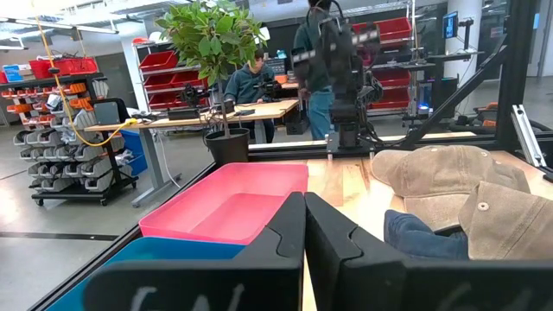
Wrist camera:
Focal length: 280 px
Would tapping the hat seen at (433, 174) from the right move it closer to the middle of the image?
Yes
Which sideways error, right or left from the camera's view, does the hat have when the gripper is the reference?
Right
